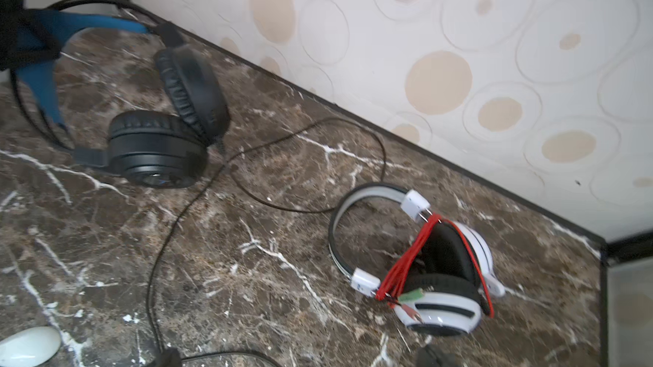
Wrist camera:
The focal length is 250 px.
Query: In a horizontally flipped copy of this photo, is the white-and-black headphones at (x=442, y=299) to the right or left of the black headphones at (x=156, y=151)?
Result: left
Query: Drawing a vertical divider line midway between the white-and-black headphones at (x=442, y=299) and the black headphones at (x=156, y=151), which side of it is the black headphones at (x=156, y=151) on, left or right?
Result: left
